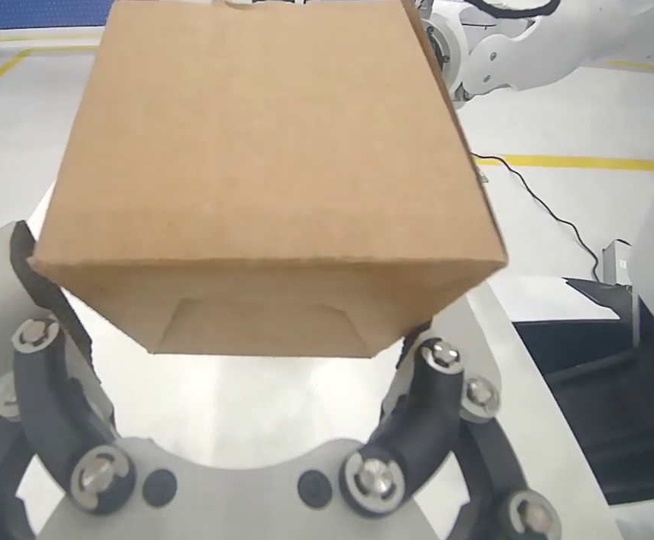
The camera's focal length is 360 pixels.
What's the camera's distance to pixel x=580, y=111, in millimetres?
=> 2536 mm
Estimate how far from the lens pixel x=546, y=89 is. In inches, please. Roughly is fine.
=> 107 in
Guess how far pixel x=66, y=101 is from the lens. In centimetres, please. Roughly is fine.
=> 179 cm
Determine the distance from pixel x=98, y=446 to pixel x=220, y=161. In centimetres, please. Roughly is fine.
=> 6 cm
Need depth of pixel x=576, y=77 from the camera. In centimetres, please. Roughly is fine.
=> 295 cm
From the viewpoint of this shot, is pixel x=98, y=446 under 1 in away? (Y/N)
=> N
